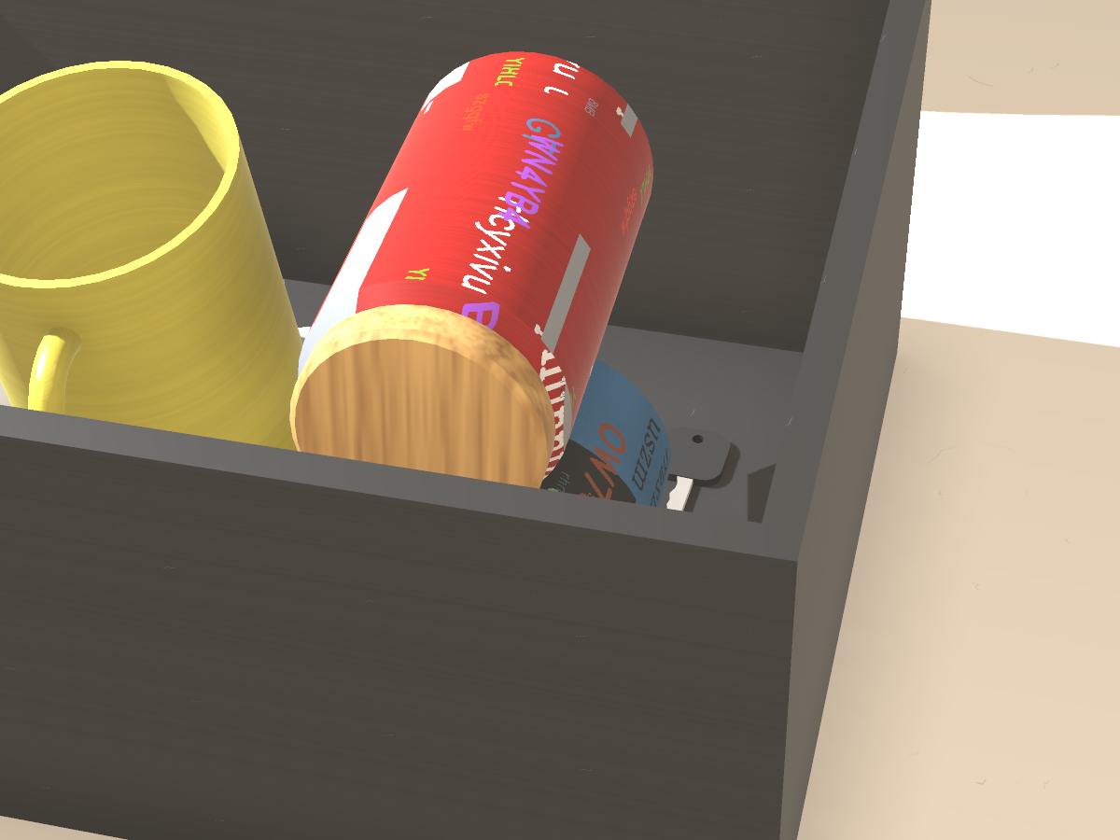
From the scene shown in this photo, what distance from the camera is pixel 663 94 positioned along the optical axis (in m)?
0.812

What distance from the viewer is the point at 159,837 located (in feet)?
2.403

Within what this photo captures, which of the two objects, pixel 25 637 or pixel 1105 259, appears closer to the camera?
pixel 25 637

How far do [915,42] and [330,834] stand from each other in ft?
0.947

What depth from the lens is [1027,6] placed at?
3.376ft

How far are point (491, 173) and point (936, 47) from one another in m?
0.374

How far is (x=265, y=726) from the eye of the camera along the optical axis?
680 millimetres

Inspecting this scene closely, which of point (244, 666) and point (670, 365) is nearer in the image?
point (244, 666)

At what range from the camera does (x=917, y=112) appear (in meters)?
0.790

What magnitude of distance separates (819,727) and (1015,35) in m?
0.374

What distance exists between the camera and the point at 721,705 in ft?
2.056

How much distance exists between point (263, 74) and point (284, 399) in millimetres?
149

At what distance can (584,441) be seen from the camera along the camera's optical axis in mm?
735

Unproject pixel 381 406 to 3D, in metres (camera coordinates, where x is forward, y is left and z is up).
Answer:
(0.649, 0.047, 0.004)

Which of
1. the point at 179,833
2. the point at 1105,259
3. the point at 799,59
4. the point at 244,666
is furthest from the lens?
the point at 1105,259

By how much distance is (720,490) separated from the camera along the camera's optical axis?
2.723 feet

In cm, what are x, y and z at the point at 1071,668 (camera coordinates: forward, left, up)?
(77.5, -16.1, -7.8)
